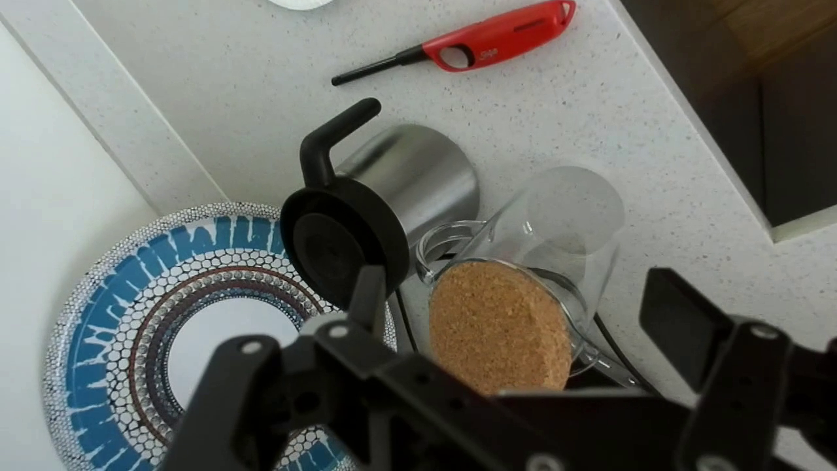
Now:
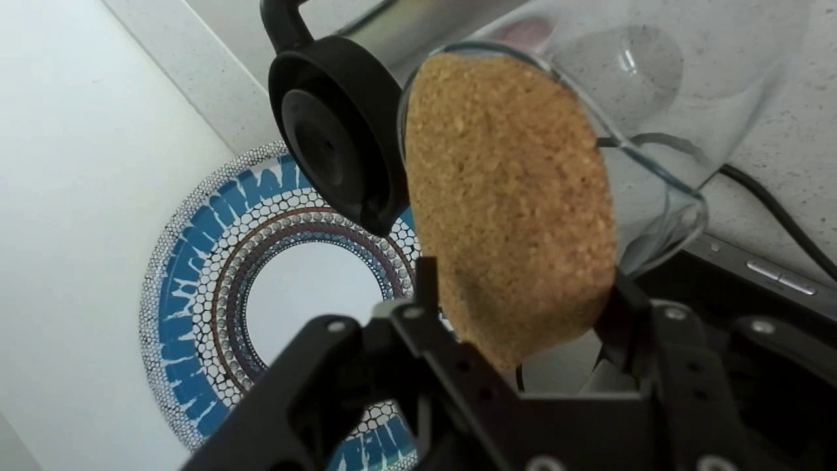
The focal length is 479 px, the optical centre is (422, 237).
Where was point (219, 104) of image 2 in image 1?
[133, 146]
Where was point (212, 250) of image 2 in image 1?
[135, 299]
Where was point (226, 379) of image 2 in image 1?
[140, 426]
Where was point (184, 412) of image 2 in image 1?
[90, 461]
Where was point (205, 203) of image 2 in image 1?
[133, 252]
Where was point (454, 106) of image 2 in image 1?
[503, 301]
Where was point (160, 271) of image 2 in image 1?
[74, 317]
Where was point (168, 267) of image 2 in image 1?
[83, 313]
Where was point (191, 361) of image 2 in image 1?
[101, 409]
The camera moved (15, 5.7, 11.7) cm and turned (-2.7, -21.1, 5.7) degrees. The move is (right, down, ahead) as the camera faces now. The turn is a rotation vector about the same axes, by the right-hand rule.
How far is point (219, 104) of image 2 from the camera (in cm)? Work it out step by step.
Match in image 1: (133, 146)
Lens distortion: small
With the camera's turn undone = (133, 146) rotated by (2.7, 21.1, -5.7) degrees = (329, 154)
Disparity in x = 329 - 219 = 110 px
Pixels from centre = 329 - 422 = -93 px
Depth = (focal length * move right - pixels from centre * move ahead) / disparity = (479 * 15 - (-93) * 11.7) / 110 = (7185 - (-1088.1)) / 110 = 8273.1 / 110 = 75.2 cm
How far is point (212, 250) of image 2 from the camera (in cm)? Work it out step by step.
Match in image 1: (135, 299)
Lens distortion: small
With the camera's turn undone = (135, 299) rotated by (2.7, 21.1, -5.7) degrees = (345, 286)
Disparity in x = 345 - 212 = 133 px
Pixels from centre = 345 - 422 = -77 px
Depth = (focal length * move right - pixels from centre * move ahead) / disparity = (479 * 15 - (-77) * 11.7) / 133 = (7185 - (-900.9)) / 133 = 8085.9 / 133 = 60.8 cm
